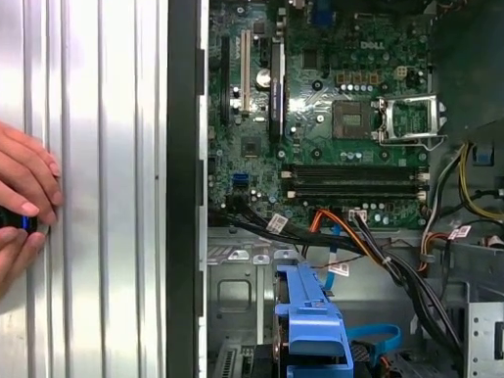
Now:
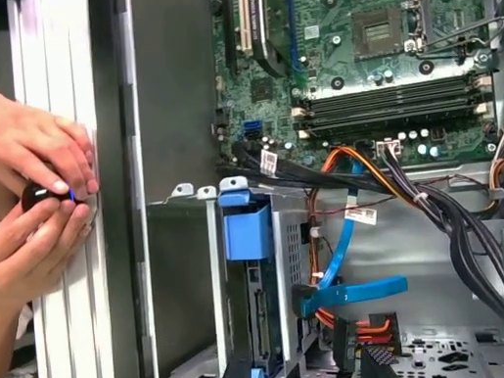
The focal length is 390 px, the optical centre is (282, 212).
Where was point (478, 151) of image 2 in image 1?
[413, 222]
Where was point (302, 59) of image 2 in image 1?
[293, 129]
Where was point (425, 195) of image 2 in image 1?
[389, 259]
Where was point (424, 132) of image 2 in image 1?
[381, 205]
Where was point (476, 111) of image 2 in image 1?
[417, 195]
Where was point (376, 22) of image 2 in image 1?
[352, 111]
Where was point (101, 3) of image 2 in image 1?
[183, 84]
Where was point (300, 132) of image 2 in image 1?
[289, 193]
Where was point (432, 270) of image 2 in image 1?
[366, 307]
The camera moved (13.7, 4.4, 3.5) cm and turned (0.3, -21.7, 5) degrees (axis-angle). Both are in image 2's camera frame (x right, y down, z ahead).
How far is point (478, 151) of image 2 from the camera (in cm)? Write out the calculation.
Match in image 1: (413, 222)
Lens distortion: small
With the camera's turn undone = (413, 222) rotated by (-0.3, 21.7, -5) degrees = (613, 205)
Parallax in x = 613 - 478 = 135 px
Pixels from centre = 613 - 282 = 331 px
Depth = (focal length · move right - pixels from centre · move ahead) / parallax = (390 · 13.7 - 331 · 3.5) / 135 = (5343 - 1158.5) / 135 = 4184.5 / 135 = 31.0 cm
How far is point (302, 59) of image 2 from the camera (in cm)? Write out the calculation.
Match in image 1: (293, 129)
Lens distortion: small
With the camera's turn undone = (293, 129) rotated by (-0.3, 21.7, -5) degrees = (442, 117)
Parallax in x = 442 - 302 = 140 px
Pixels from centre = 442 - 282 = 160 px
Depth = (focal length · move right - pixels from centre · move ahead) / parallax = (390 · 13.7 - 160 · 3.5) / 140 = (5343 - 560) / 140 = 4783 / 140 = 34.2 cm
